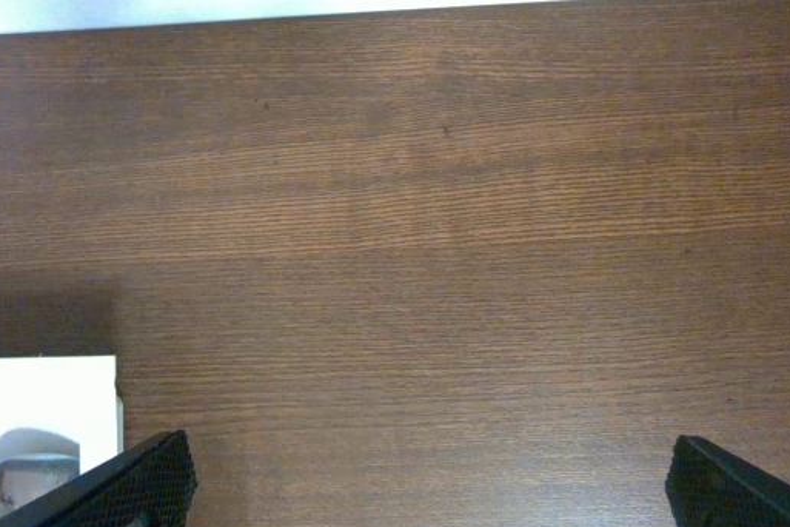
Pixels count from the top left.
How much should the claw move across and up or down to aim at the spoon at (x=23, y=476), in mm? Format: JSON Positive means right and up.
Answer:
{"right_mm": -229, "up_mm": -150}
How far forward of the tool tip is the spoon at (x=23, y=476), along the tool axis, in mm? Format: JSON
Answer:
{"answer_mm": 135}
